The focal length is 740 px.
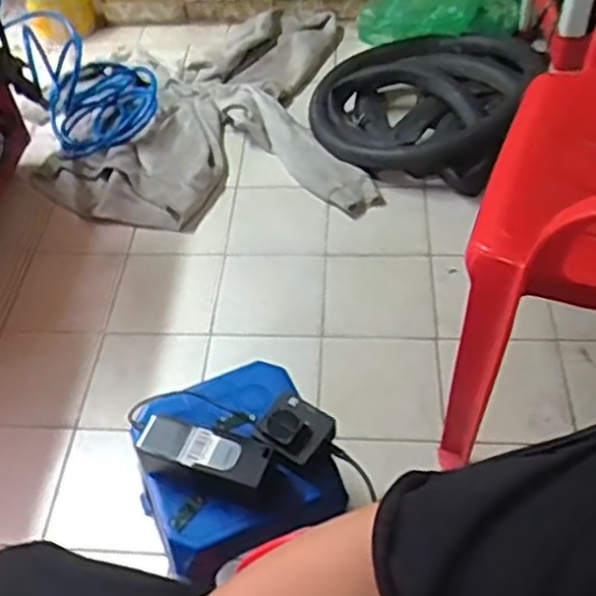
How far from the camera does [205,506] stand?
0.857 m

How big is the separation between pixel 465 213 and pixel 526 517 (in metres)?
1.292

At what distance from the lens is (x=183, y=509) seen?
862mm

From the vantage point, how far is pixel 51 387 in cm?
132.7

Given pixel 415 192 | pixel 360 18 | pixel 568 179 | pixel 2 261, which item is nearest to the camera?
pixel 568 179

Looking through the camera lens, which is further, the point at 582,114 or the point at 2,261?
the point at 2,261

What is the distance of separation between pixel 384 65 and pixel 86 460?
3.966ft

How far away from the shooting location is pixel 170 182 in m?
1.588

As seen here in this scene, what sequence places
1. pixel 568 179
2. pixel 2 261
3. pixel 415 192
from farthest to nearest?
pixel 415 192 → pixel 2 261 → pixel 568 179

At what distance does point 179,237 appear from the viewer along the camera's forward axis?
151.5cm

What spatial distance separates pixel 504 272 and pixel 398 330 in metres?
0.479

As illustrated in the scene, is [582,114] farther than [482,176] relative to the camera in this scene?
No

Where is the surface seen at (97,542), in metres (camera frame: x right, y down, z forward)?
(-0.305, 0.372, 1.127)

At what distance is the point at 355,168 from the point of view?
164.5cm

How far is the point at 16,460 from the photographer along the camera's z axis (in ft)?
4.045

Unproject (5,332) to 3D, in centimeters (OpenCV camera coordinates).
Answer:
(-57.2, 6.8, 142.4)

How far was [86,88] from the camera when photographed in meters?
1.896

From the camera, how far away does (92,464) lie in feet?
3.980

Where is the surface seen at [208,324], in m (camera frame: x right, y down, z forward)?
(-0.166, 0.048, 1.376)

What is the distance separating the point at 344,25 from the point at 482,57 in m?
0.488

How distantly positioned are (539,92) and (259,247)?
66.6 centimetres

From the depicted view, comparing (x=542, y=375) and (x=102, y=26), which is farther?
(x=102, y=26)

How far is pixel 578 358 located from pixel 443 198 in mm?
459
